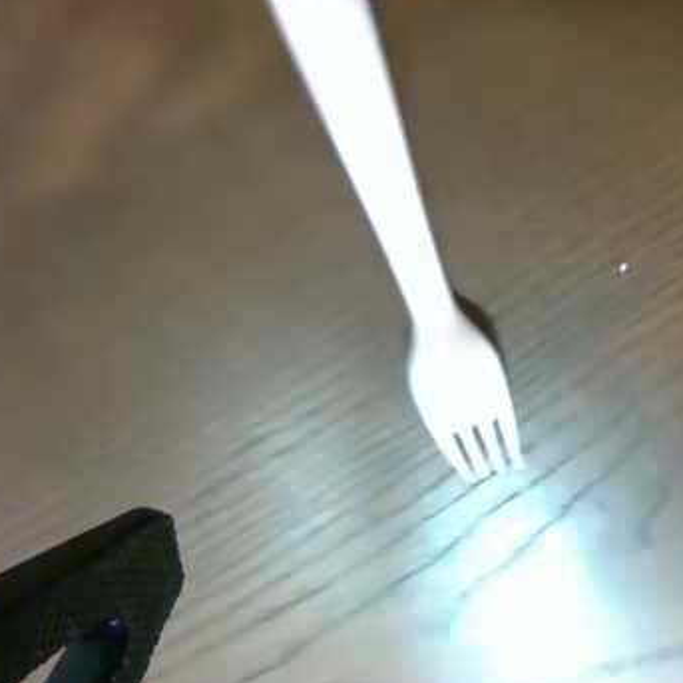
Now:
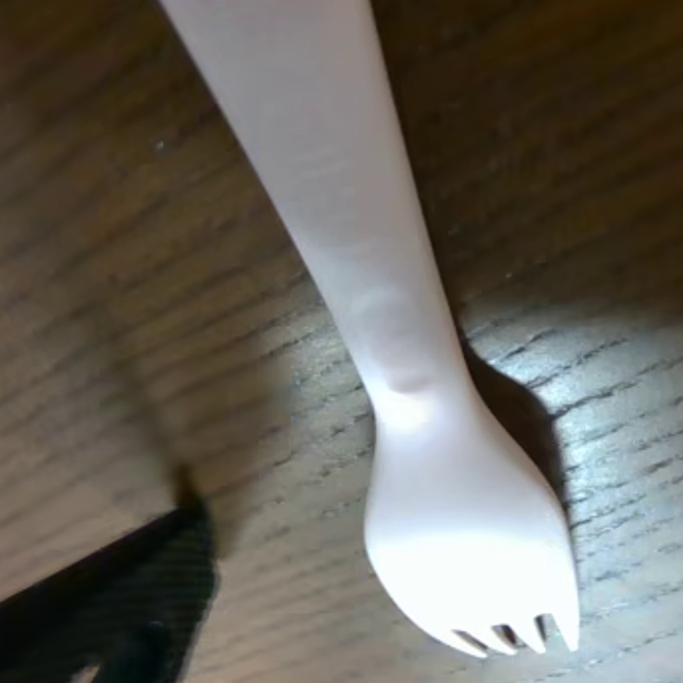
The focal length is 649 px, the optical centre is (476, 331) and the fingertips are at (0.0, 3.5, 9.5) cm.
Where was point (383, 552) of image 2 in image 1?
[418, 378]
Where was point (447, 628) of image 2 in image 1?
[449, 432]
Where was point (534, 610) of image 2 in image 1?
[492, 416]
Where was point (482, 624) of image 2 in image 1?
[467, 426]
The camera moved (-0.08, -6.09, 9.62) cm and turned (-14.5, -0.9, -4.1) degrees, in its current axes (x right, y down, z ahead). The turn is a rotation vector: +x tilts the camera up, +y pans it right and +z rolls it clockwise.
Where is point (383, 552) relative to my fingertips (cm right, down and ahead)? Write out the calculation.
Same point in image 1: (418, 378)
Lens distortion: small
Corrected for the turn = (418, 378) rotated by (14.5, 0.9, 4.1) degrees = (430, 209)
Parallax in y = 209 - 552 = -343 px
Pixels from centre = 209 - 331 = -122 px
Depth = (focal length * move down - pixels from centre * move ahead) / parallax = (649 * (-6.09) - (-122) * 9.62) / (-343) = (-3952.41 - (-1173.64)) / (-343) = -2778.77 / (-343) = 8.1 cm
Right of the camera = (x - centre x) * depth / focal length = (383 - 476) * 8.1 / 649 = -1.2 cm
Down from the camera = (y - centre y) * depth / focal length = (552 - 331) * 8.1 / 649 = 2.8 cm
Offset = (right, down, depth) - fingertips = (-1.2, 2.8, 8.1) - (0.0, 3.5, 9.5) = (-1.2, -0.7, -1.4) cm
Would the fingertips close on that exact spot? maybe
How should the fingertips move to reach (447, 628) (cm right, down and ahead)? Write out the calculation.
Same point in image 1: (449, 432)
Lens distortion: small
Corrected for the turn = (449, 432) rotated by (14.5, 0.9, 4.1) degrees = (458, 265)
Parallax in y = 265 - 628 = -363 px
Pixels from centre = 265 - 331 = -66 px
Depth = (focal length * move down - pixels from centre * move ahead) / parallax = (649 * (-6.09) - (-66) * 9.62) / (-363) = (-3952.41 - (-634.92)) / (-363) = -3317.49 / (-363) = 9.1 cm
Right of the camera = (x - centre x) * depth / focal length = (447 - 476) * 9.1 / 649 = -0.4 cm
Down from the camera = (y - centre y) * depth / focal length = (628 - 331) * 9.1 / 649 = 4.2 cm
Offset = (right, down, depth) - fingertips = (-0.4, 4.2, 9.1) - (0.0, 3.5, 9.5) = (-0.4, 0.7, -0.4) cm
Would the fingertips close on that exact spot? yes
